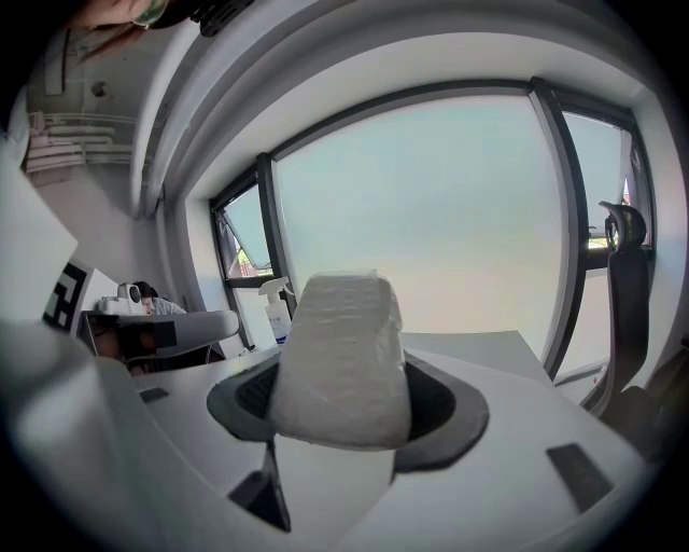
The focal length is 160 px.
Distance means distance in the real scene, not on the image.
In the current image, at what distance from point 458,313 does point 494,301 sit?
0.189 m

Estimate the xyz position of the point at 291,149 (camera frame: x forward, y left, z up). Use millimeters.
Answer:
(825, 335, 743)

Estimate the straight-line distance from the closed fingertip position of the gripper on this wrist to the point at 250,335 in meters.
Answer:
1.942

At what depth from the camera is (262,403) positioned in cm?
6.3

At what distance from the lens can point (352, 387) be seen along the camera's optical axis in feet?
0.220

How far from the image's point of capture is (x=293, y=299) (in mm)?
1066

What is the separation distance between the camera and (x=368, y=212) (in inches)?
30.54

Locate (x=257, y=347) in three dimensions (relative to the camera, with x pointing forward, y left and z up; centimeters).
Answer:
(161.4, 100.1, -85.6)

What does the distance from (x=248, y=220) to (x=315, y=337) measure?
1.545 metres

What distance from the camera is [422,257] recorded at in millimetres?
720

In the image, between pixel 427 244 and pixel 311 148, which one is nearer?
pixel 427 244

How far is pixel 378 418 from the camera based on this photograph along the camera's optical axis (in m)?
0.062

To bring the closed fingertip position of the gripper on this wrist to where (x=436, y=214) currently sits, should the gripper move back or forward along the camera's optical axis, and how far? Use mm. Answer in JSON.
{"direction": "forward", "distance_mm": 541}

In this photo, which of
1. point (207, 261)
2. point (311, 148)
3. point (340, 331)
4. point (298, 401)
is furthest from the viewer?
point (207, 261)

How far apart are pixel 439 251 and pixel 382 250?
0.269 m

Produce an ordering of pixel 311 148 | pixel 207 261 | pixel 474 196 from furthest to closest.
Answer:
pixel 207 261 → pixel 311 148 → pixel 474 196

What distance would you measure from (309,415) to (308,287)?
75 millimetres

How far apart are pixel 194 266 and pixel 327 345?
1747 mm

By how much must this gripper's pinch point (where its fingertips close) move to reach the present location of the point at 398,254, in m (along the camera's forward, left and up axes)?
(0.658, -0.260, 0.135)

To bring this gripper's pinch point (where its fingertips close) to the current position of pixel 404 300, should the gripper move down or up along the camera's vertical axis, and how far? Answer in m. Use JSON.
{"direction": "down", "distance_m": 0.092}

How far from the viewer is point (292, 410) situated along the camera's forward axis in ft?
0.205

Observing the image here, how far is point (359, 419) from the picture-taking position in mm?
62

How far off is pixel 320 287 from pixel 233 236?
1815mm

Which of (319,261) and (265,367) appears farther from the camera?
(319,261)

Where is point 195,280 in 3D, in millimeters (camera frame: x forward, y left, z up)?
(1212, 1424, -84)

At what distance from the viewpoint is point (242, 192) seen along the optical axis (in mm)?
1059
